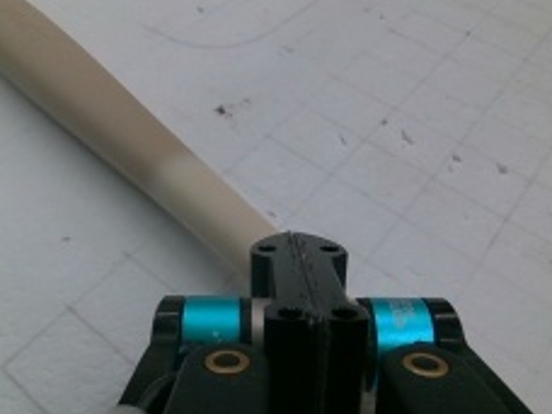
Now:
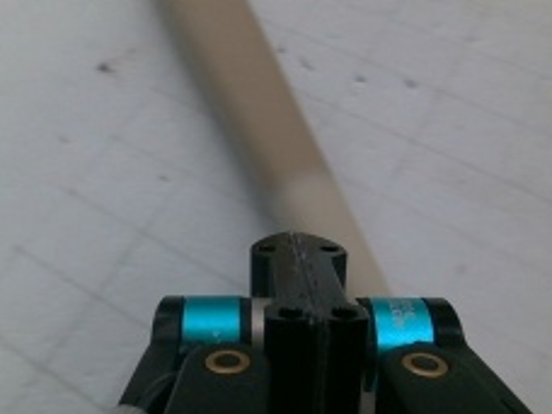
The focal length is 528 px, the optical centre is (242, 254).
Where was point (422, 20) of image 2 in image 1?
[513, 118]
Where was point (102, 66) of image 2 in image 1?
[220, 109]
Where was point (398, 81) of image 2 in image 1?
[491, 165]
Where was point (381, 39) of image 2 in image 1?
[475, 128]
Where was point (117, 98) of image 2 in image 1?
[231, 138]
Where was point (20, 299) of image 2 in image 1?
[125, 301]
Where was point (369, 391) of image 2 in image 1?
on the gripper
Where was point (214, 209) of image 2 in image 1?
hidden
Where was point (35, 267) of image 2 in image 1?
[141, 274]
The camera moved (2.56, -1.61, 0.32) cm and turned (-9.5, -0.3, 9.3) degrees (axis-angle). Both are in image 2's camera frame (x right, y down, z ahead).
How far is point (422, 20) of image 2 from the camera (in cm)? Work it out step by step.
Same point in image 1: (513, 118)
Lens distortion: small
With the camera's turn undone = (513, 118) rotated by (9.5, 0.3, -9.3) degrees = (500, -27)
Shift in x = 500 - 422 = 78 px
Pixels from centre = 500 - 242 = 258 px
Depth = (focal length × move right - pixels from centre × move ahead) / shift = (528 × 2.56 - 258 × 0.32) / 78 = (1351.68 - 82.56) / 78 = 1269.12 / 78 = 16.3 cm
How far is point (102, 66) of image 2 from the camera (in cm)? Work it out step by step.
Same point in image 1: (220, 109)
Lens distortion: small
With the camera's turn undone = (220, 109) rotated by (9.5, 0.3, -9.3) degrees = (190, 16)
Shift in x = 190 - 102 = 88 px
Pixels from centre = 190 - 242 = -52 px
Depth = (focal length × move right - pixels from centre × move ahead) / shift = (528 × 2.56 - (-52) × 0.32) / 88 = (1351.68 - (-16.64)) / 88 = 1368.32 / 88 = 15.5 cm
